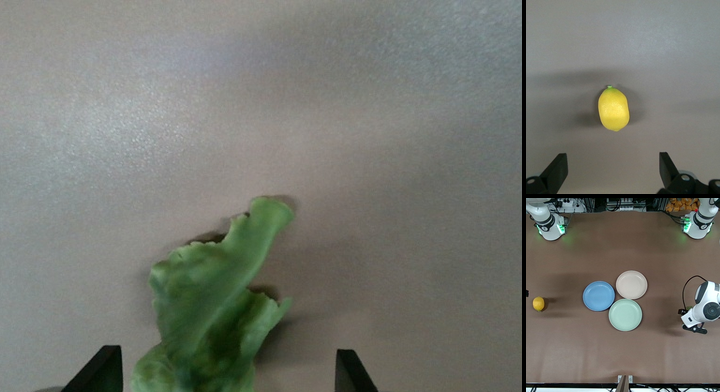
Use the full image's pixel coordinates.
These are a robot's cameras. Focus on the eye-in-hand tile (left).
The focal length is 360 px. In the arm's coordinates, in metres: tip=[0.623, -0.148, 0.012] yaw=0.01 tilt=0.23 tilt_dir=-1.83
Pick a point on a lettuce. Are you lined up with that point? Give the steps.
Lettuce: at (213, 337)
Where the gripper would land: (229, 366)
Offset right in the image ≈ -0.006 m
Offset up in the image ≈ 0.019 m
Image right, in the arm's axes = (cos(yaw), sin(yaw)) = (cos(0.01), sin(0.01)) = (1.000, 0.010)
Image up, in the arm's axes = (-sin(yaw), cos(yaw)) = (-0.010, 1.000)
Move = offset right * image right + offset up * image up = -0.006 * (1.000, 0.010) + 0.019 * (-0.010, 1.000) = (-0.006, 0.019) m
Goal = tip + move = (0.623, -0.148) + (-0.006, 0.019) = (0.617, -0.129) m
Length of the move = sqrt((-0.006)^2 + 0.019^2) = 0.01992 m
Lined up (within 0.02 m)? 0.01992 < 0.02, so yes
